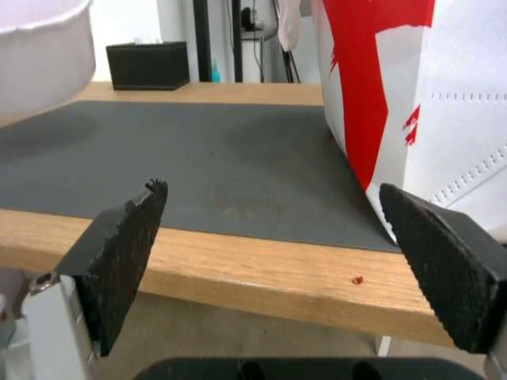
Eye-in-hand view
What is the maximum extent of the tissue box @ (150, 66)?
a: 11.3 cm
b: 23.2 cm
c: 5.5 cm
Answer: b: 23.2 cm
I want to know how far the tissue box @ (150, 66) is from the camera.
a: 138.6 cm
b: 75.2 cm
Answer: b: 75.2 cm
